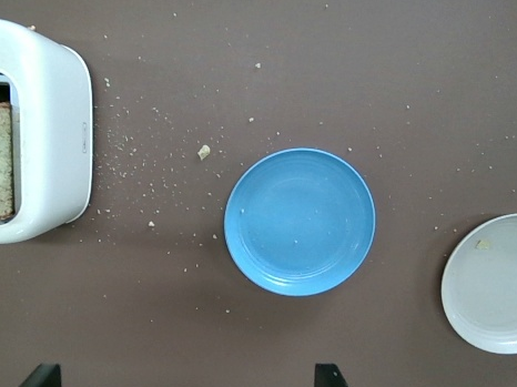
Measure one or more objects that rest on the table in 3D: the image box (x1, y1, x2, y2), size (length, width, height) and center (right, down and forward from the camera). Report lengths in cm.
- blue plate: [224, 149, 375, 296]; [19.3, 19.2, 2.0]; [5.3, 3.9, 58.5] cm

